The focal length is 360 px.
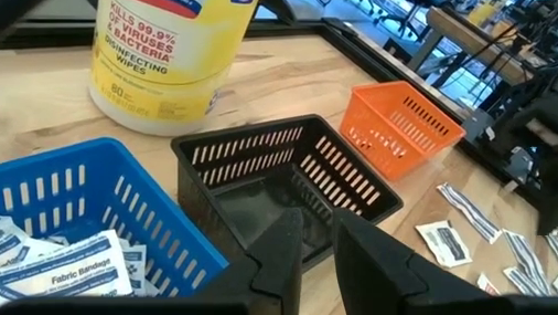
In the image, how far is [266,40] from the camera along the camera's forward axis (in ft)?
1.85

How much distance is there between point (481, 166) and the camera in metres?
0.57

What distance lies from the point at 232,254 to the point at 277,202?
4.10 inches

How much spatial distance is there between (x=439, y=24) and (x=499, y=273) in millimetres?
1614

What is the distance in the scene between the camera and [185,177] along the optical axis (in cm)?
22.6

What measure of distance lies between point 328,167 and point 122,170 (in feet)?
0.61

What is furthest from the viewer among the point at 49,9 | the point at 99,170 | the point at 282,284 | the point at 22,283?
the point at 49,9

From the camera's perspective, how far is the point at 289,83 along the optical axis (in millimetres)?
489

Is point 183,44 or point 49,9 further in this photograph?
point 49,9

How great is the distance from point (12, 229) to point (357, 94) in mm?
339

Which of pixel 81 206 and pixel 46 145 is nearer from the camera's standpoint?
pixel 81 206

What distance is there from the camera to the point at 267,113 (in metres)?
0.41

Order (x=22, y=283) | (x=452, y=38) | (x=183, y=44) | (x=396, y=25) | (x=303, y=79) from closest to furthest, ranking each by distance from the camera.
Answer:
(x=22, y=283) → (x=183, y=44) → (x=303, y=79) → (x=452, y=38) → (x=396, y=25)

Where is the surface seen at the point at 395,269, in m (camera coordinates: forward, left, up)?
(0.066, -0.022, -0.021)

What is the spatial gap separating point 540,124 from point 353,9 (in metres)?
4.03

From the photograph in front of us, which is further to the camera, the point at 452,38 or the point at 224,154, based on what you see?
the point at 452,38

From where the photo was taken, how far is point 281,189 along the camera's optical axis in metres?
0.32

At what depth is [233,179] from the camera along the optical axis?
0.980 ft

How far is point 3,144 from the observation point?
0.784 feet

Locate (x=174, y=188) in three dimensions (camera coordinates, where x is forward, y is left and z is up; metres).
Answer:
(0.275, 0.080, -0.024)

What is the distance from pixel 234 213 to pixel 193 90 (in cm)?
10.2

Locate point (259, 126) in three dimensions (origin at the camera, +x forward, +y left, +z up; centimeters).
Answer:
(28.3, 1.5, 2.4)

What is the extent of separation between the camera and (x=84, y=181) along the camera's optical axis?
20.5cm
